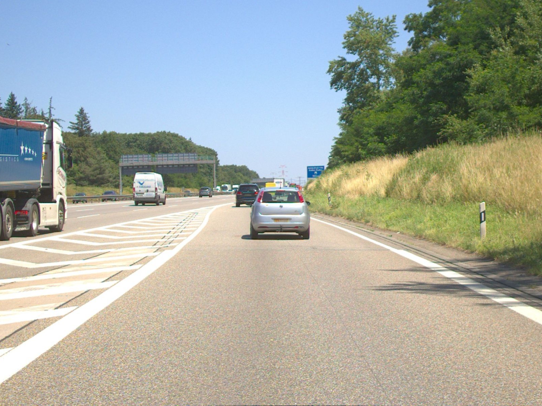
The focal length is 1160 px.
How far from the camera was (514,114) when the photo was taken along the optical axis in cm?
5401

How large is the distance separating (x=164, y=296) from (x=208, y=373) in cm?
677

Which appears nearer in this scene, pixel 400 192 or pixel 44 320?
pixel 44 320

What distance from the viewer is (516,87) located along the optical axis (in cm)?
5395

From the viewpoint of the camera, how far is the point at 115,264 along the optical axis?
22.7 metres

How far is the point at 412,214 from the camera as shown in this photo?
1626 inches

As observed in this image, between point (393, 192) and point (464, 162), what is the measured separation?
11.8 meters

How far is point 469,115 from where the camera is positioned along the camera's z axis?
237ft

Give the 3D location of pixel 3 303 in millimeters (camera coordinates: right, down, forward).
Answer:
(-3473, 1308, 15154)

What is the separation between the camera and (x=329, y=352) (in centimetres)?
1066

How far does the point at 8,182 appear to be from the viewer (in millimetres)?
31420

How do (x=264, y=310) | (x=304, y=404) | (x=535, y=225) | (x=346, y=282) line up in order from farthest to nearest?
(x=535, y=225)
(x=346, y=282)
(x=264, y=310)
(x=304, y=404)

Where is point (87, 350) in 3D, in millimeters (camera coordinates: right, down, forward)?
(-1737, 1388, 11054)

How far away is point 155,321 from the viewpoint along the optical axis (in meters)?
13.2

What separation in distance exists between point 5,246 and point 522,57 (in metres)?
36.5

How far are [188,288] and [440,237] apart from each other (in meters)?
13.5

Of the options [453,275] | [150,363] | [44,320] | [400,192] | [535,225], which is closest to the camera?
[150,363]

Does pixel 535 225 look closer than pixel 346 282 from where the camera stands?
No

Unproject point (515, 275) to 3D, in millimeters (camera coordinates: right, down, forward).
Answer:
(4113, 1214, 19483)

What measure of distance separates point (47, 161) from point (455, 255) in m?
16.6

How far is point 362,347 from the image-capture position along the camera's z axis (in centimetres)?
1096

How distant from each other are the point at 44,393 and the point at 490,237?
62.3ft

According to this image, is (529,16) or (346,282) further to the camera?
(529,16)
